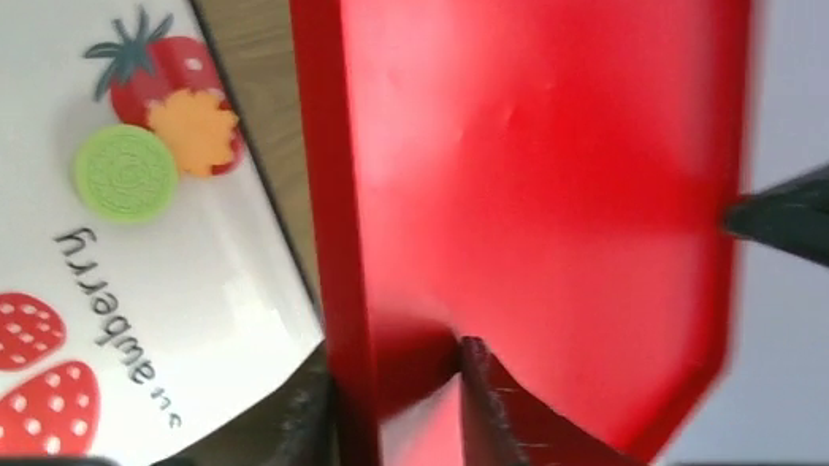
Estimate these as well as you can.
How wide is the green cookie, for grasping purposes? 4.4 cm
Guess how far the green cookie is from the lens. 27.9 cm
